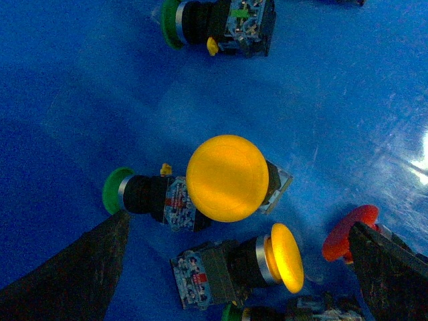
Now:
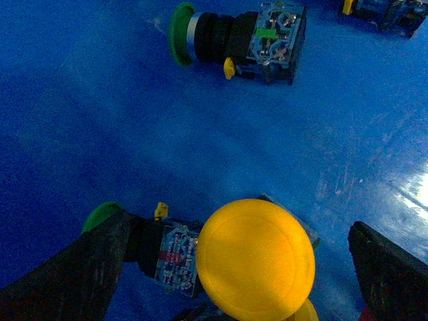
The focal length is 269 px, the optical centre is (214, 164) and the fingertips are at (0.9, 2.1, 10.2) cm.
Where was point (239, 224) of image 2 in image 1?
[214, 152]
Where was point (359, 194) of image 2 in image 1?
[326, 140]
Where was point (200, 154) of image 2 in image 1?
[195, 123]
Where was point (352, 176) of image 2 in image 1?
[319, 126]
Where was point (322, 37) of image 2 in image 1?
[290, 12]
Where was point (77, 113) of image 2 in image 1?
[91, 102]
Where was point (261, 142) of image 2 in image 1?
[245, 107]
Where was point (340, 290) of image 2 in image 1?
[314, 219]
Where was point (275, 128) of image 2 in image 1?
[255, 94]
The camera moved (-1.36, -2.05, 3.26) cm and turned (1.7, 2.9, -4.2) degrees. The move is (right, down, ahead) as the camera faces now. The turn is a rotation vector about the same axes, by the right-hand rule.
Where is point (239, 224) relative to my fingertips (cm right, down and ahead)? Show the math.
Match in image 1: (214, 152)
Lens distortion: small
Without the rotation = (214, 152) rotated by (-1.7, -2.9, 4.2) degrees = (201, 160)
Disparity in y = 160 - 224 = -64 px
Pixels from centre = 160 - 164 = -4 px
Depth = (focal length × move down - pixels from centre × move ahead) / disparity = (269 × (-2.05) - (-4) × 3.26) / (-64) = (-551.45 - (-13.04)) / (-64) = -538.41 / (-64) = 8.4 cm
Right of the camera = (x - centre x) × depth / focal length = (239 - 214) × 8.4 / 269 = 0.8 cm
Down from the camera = (y - centre y) × depth / focal length = (224 - 164) × 8.4 / 269 = 1.9 cm
From the fingertips = (right, down, depth) - fingertips = (0.8, 1.9, 8.4) - (0.9, 2.1, 10.2) = (-0.1, -0.2, -1.8) cm
Is that point where the fingertips would close? maybe
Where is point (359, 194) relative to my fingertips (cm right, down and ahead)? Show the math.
Match in image 1: (326, 140)
Lens distortion: small
Without the rotation = (326, 140) rotated by (-1.7, -2.9, 4.2) degrees = (311, 156)
Disparity in x = 311 - 359 = -48 px
Pixels from centre = 311 - 214 = 97 px
Depth = (focal length × move right - pixels from centre × move ahead) / disparity = (269 × (-1.36) - 97 × 3.26) / (-48) = (-365.84 - 316.22) / (-48) = -682.06 / (-48) = 14.2 cm
Right of the camera = (x - centre x) × depth / focal length = (359 - 214) × 14.2 / 269 = 7.7 cm
Down from the camera = (y - centre y) × depth / focal length = (194 - 164) × 14.2 / 269 = 1.6 cm
From the fingertips = (right, down, depth) - fingertips = (7.7, 1.6, 14.2) - (0.9, 2.1, 10.2) = (6.8, -0.5, 4.0) cm
Is that point where the fingertips would close? no
